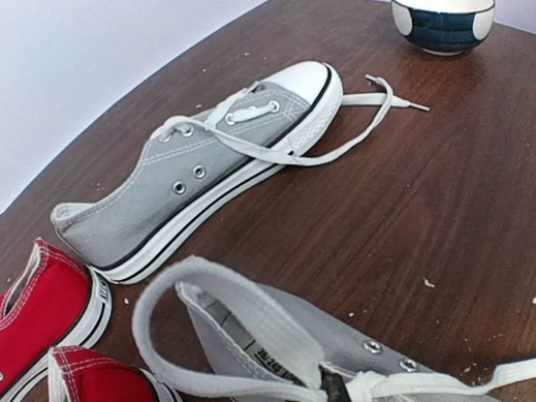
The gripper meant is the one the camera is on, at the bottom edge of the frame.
From the jaws, how far left or right is the red shoes at <37, 313>?
Answer:
178 millimetres to the left or so.
How far ahead of the fingertips is the red shoes at <37, 313>, measured along the gripper's pointing direction?
Answer:
59 millimetres.
